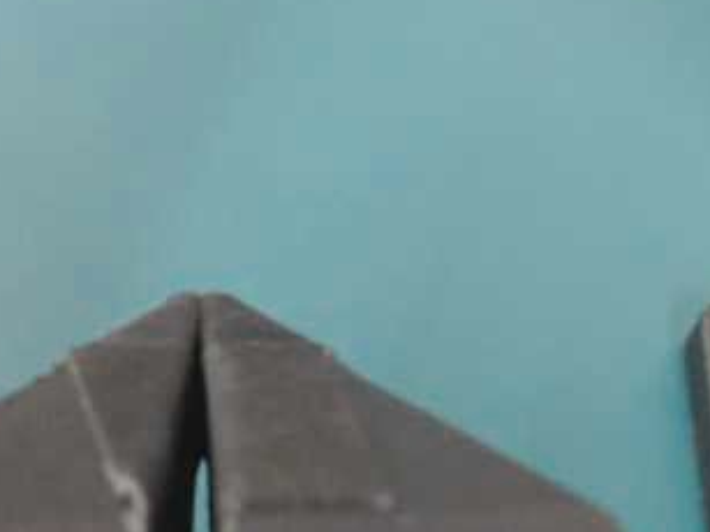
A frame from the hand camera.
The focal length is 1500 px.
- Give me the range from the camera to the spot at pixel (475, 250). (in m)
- 0.293 m
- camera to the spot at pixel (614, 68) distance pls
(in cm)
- 34.0 cm
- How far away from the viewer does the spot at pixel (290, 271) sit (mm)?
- 280 mm
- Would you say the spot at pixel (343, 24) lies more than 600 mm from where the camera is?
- No
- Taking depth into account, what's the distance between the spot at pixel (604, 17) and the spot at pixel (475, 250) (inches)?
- 3.5 in
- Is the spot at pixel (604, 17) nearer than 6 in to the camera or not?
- No
